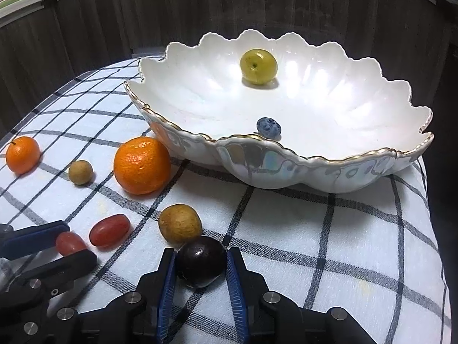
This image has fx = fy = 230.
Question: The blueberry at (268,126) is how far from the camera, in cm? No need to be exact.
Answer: Roughly 18 cm

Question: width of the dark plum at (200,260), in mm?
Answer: Roughly 29 mm

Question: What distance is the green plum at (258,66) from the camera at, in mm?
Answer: Roughly 237 mm

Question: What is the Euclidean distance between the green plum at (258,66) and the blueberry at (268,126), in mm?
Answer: Roughly 110 mm

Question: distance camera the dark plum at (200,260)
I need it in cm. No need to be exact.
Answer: Roughly 11 cm

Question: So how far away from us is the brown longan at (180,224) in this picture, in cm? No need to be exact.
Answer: Roughly 13 cm

